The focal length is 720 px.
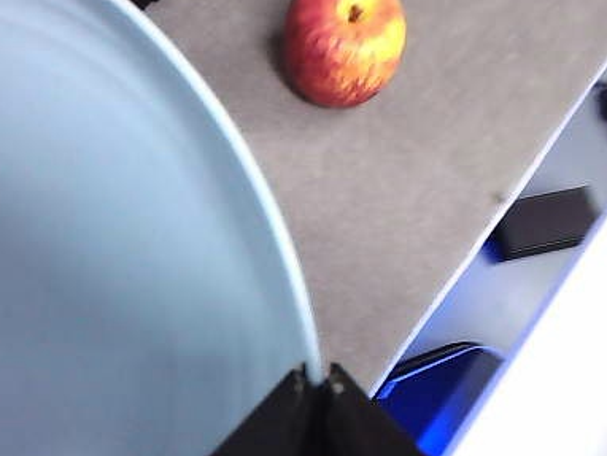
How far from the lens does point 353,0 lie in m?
0.399

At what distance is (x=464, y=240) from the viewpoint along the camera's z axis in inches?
16.64

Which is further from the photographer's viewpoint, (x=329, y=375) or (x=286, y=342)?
(x=286, y=342)

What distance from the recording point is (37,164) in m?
0.160

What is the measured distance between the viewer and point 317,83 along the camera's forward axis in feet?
1.348

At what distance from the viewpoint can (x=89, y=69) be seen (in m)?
0.150

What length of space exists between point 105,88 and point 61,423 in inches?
3.18

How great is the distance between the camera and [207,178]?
5.74 inches

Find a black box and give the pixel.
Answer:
(547, 220)

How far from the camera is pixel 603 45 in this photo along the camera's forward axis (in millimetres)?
478

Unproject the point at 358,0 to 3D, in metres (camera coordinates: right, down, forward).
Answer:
(0.030, -0.125, 0.400)

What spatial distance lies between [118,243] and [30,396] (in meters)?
0.048

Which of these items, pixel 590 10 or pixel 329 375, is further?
pixel 590 10

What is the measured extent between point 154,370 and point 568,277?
34.1 cm

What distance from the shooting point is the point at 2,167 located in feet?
0.538

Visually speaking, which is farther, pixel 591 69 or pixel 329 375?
pixel 591 69

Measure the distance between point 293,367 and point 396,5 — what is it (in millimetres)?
314

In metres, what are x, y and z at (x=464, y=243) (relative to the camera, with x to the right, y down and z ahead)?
(0.095, 0.009, 0.422)
